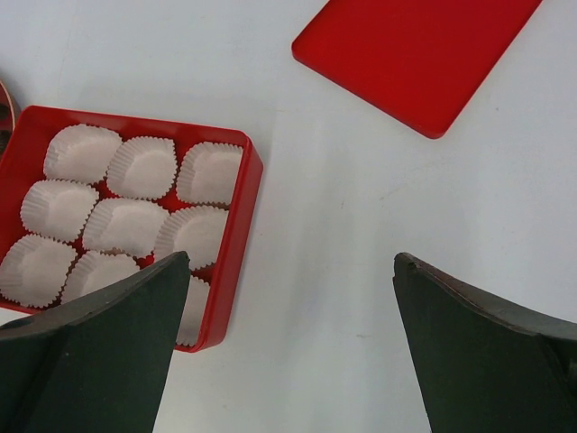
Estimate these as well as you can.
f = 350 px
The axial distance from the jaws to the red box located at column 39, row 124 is 23.4 centimeters.
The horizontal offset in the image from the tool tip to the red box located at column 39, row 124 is 27.1 centimeters to the left.
